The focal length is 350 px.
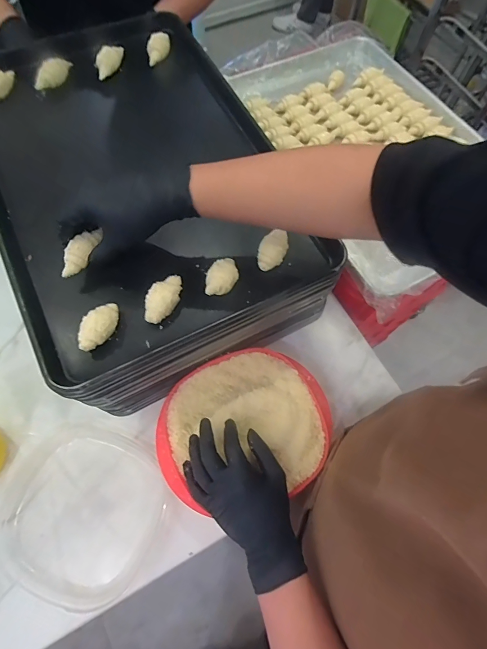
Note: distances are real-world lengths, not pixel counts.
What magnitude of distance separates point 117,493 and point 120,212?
0.406 m

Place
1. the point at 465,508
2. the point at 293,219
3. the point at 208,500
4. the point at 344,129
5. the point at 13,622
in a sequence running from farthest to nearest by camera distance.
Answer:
the point at 344,129, the point at 13,622, the point at 208,500, the point at 293,219, the point at 465,508

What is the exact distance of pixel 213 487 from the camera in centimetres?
40.8

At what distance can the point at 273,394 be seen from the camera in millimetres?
505

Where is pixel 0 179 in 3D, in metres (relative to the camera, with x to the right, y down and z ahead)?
(-0.358, -0.213, 0.517)

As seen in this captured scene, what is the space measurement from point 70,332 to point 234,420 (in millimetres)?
242

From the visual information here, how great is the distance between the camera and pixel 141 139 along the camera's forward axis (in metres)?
0.602

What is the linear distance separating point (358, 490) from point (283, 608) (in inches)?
6.18

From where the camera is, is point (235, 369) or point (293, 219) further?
point (235, 369)

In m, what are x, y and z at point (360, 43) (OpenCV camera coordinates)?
(0.282, -0.677, 0.844)

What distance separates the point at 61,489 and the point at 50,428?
0.093 m

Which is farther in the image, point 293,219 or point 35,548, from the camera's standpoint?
point 35,548

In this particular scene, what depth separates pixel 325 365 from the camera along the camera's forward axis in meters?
0.617

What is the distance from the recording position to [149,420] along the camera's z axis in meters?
0.570

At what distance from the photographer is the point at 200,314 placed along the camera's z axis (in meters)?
0.450

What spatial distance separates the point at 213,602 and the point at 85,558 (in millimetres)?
1034

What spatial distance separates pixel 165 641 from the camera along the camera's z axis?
1.225 metres

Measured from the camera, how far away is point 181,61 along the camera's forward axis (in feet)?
2.024

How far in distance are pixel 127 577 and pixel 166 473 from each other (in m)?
0.157

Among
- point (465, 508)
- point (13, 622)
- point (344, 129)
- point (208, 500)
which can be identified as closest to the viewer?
point (465, 508)

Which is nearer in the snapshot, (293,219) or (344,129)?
(293,219)

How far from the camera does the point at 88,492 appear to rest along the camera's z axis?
1.731ft

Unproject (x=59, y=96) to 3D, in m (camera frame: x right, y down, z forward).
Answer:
(-0.313, -0.388, 0.598)
